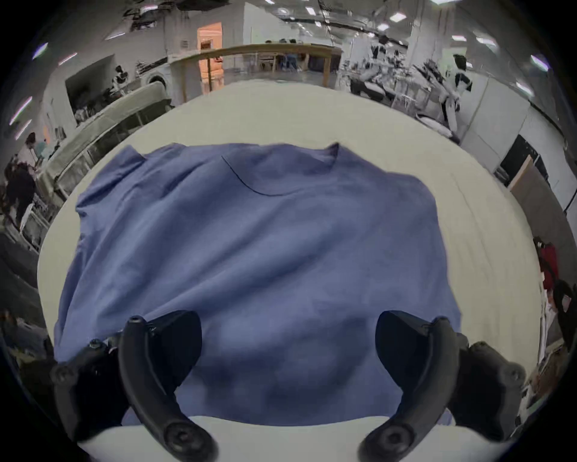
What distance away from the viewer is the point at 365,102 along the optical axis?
21.68 inches

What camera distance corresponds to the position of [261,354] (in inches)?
3.73

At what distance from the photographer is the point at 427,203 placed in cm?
18.0

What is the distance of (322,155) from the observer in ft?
0.668

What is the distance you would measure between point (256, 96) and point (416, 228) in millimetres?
581

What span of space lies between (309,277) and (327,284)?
1.5 centimetres

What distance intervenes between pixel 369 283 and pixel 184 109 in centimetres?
65.6

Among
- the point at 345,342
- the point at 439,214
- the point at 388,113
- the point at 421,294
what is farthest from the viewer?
the point at 388,113

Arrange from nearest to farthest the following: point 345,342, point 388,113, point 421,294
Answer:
point 345,342 < point 421,294 < point 388,113

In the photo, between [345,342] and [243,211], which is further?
[243,211]

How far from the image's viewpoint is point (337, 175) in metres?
0.192

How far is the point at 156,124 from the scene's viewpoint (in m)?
0.341

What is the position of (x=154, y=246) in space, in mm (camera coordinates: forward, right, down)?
(124, -121, 14)

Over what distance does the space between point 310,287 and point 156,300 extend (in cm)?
12.8

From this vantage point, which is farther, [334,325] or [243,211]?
[243,211]

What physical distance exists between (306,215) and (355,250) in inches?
2.16

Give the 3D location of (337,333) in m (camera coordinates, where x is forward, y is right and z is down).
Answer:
(0.107, 0.035, 0.074)

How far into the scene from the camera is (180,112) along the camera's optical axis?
0.377 metres

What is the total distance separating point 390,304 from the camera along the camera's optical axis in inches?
4.68

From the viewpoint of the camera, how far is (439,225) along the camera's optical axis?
17.1 cm

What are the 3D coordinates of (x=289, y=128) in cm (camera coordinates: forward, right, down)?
(28.4, 0.2, -19.3)

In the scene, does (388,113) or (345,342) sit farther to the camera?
(388,113)

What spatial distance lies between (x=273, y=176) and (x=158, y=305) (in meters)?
0.167
